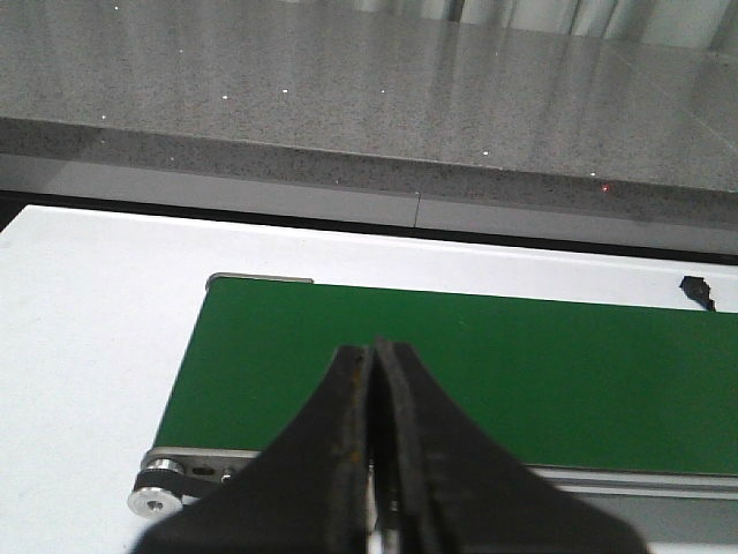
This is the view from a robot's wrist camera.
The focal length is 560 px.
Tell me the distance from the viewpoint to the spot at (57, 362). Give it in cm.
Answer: 43.1 cm.
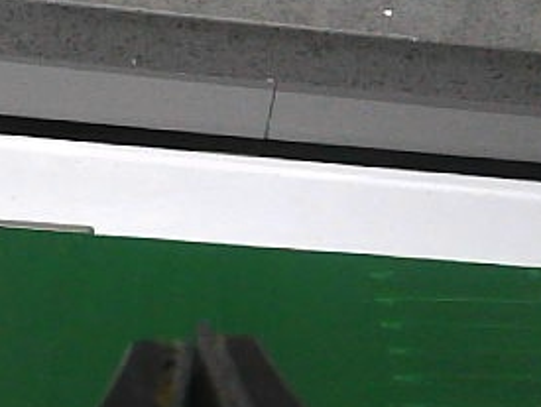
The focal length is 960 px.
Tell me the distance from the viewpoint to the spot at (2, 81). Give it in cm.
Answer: 58.7 cm.
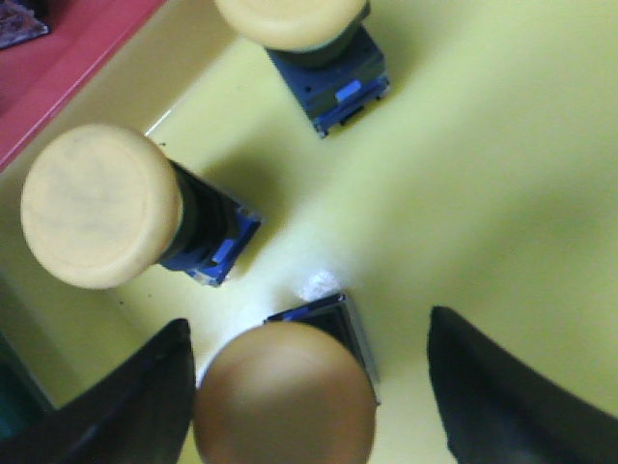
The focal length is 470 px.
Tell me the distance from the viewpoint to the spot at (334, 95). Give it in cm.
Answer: 14.8 cm.
